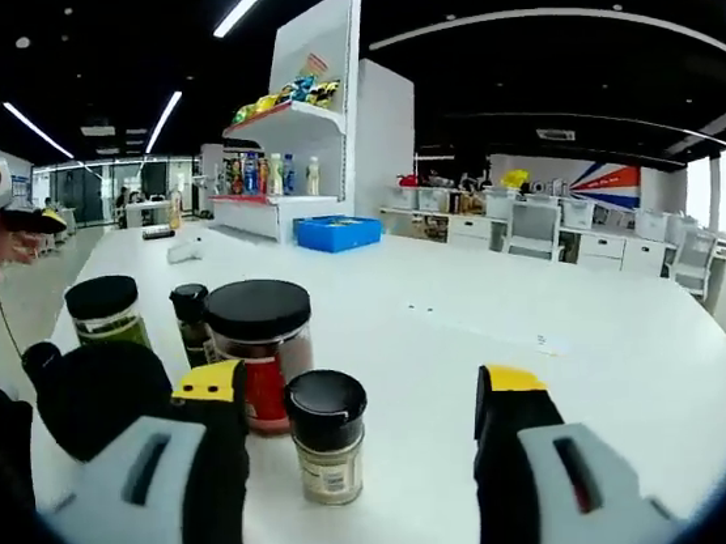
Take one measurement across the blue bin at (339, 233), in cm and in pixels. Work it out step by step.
True span ≈ 31.0 cm
Edge pixels: (297, 234), (381, 234)
Span in the image = 381 - 297 = 84 px
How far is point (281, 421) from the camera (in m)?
0.177
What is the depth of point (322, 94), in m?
1.125
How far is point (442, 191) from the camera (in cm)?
249.1
